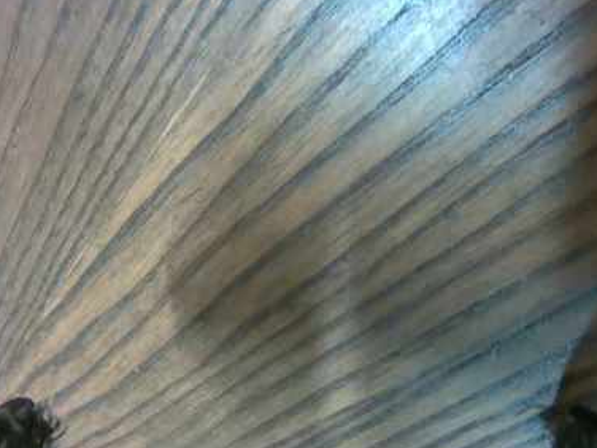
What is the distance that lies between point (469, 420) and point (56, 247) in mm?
111

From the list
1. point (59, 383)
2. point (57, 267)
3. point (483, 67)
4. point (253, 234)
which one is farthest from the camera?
point (59, 383)

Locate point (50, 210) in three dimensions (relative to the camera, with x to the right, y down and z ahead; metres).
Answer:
(-0.064, -0.003, 0.133)

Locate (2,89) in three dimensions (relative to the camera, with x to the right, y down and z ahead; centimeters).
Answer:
(-7.0, -3.2, 12.3)

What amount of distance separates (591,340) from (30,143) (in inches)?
5.09

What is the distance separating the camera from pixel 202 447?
14.6cm

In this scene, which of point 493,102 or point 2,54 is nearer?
point 493,102

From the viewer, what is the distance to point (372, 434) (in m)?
0.119

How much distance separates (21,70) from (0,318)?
0.273 ft

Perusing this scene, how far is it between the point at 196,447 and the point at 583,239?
0.385 feet

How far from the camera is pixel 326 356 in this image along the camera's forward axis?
0.378 ft

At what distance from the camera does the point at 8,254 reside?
14.7 centimetres

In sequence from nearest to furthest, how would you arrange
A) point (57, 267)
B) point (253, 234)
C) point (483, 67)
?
point (483, 67) < point (253, 234) < point (57, 267)

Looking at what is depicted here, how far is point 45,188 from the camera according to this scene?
0.130m

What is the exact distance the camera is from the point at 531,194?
85mm

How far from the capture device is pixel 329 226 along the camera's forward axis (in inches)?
4.04

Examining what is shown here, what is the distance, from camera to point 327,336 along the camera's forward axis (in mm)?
113

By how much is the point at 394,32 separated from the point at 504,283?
0.157ft

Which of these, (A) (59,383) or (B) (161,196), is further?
(A) (59,383)

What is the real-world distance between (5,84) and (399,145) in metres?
0.094

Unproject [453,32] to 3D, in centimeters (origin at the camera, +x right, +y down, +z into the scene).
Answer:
(2.4, -3.0, 8.1)

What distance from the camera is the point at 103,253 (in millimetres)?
131
